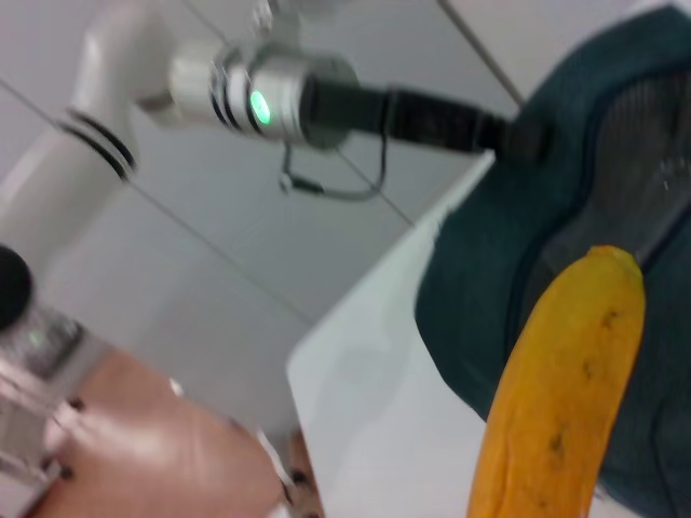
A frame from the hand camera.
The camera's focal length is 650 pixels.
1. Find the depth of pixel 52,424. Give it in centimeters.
305.4 centimeters
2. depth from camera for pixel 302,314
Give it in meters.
1.600 meters
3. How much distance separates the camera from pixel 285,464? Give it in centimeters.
180.1 centimeters
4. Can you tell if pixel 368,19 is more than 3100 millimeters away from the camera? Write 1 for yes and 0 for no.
0
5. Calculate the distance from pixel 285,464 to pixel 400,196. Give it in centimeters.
82.2 centimeters
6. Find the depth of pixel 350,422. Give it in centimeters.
66.5 centimeters
